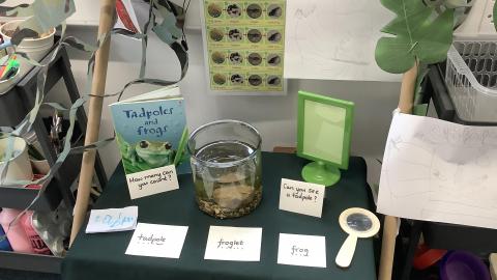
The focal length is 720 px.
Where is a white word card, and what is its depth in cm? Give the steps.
Location: (157, 241)
Endpoints: (129, 243), (185, 236)
Apparent span = √((185 - 129)² + (243 - 236)²) = 56 px
True span ≈ 10.5 cm
Distance from the camera = focal length · true span / apparent span = 720 · 10.5 / 56 = 135.0 cm
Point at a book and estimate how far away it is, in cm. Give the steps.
Location: (150, 138)
Endpoints: (145, 195), (154, 90)
Apparent span = √((154 - 145)² + (195 - 90)²) = 105 px
True span ≈ 20.8 cm
Distance from the camera = focal length · true span / apparent span = 720 · 20.8 / 105 = 142.6 cm
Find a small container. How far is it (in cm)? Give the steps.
Location: (227, 168)
Endpoints: (223, 120), (230, 217)
Apparent span = √((230 - 223)² + (217 - 120)²) = 97 px
True span ≈ 18.3 cm
Distance from the camera = focal length · true span / apparent span = 720 · 18.3 / 97 = 135.8 cm
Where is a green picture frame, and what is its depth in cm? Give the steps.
Location: (346, 127)
Endpoints: (312, 92), (340, 168)
Apparent span = √((340 - 312)² + (168 - 92)²) = 81 px
True span ≈ 15.3 cm
Distance from the camera = focal length · true span / apparent span = 720 · 15.3 / 81 = 136.0 cm
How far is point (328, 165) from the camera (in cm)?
147.4
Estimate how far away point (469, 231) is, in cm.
128.4
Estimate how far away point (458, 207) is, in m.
1.24
